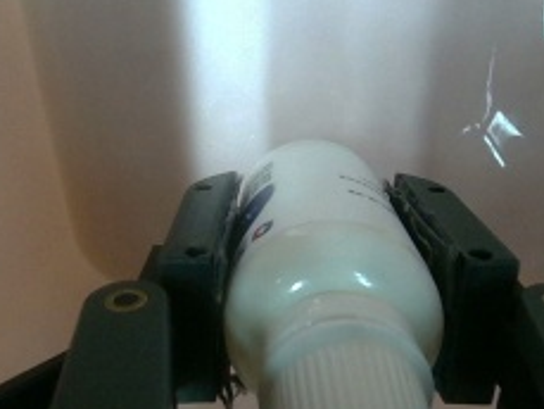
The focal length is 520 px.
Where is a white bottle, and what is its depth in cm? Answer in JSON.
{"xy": [331, 303], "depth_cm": 6.8}
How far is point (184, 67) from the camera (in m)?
0.124
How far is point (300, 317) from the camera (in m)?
0.067
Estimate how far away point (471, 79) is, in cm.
12.1
